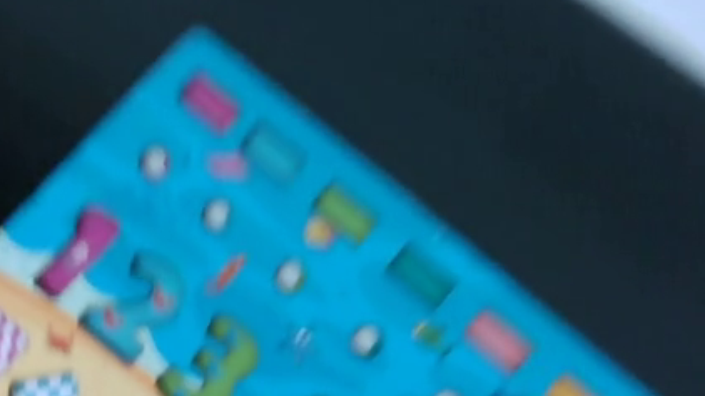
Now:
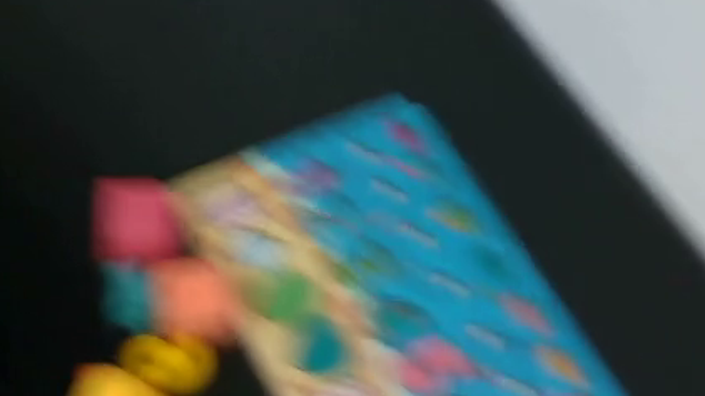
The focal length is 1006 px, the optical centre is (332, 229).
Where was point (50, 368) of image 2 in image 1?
out of view
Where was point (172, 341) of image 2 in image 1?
out of view
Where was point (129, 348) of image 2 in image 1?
out of view
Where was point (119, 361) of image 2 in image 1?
out of view
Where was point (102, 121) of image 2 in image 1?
out of view
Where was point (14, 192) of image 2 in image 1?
out of view
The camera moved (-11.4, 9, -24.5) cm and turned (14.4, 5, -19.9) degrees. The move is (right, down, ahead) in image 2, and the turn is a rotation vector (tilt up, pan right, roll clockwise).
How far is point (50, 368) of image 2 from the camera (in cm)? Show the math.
In image 1: out of view, so can't triangulate
Estimated depth ≈ 50.6 cm
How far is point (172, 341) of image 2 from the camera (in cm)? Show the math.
In image 1: out of view, so can't triangulate
Estimated depth ≈ 52.5 cm
